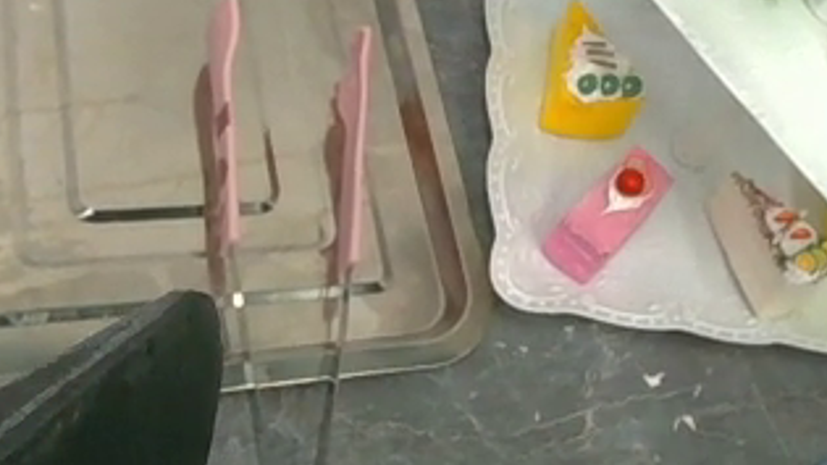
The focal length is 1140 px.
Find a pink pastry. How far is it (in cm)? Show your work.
Pixel: (620, 198)
Opposite edges: (561, 268), (655, 161)
Size in pixels = sqrt((655 - 561)^2 + (268 - 161)^2) = 142 px
Actual size ≈ 6.8 cm
Distance from the camera = focal length * actual size / size in pixels = 1140 * 6.8 / 142 = 54.6 cm
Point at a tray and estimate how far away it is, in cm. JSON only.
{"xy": [660, 287], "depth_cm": 55.6}
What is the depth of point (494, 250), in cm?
51.3
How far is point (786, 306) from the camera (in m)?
0.562
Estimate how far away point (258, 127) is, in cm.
52.9
